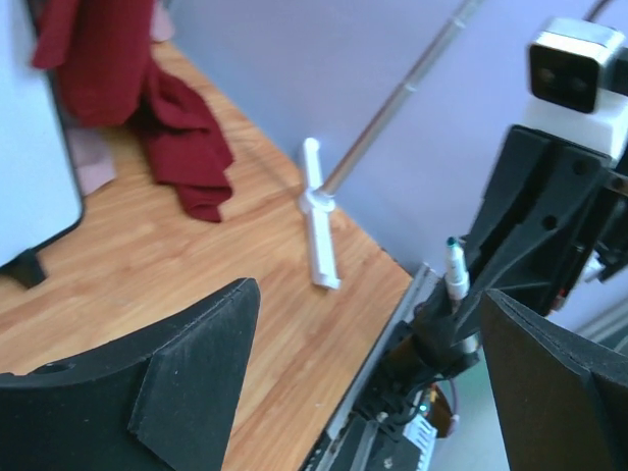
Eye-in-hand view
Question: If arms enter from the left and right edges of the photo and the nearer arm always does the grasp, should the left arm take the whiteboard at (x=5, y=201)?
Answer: Yes

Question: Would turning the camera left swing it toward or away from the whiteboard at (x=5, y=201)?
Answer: Toward

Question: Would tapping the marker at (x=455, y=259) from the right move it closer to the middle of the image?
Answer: Yes

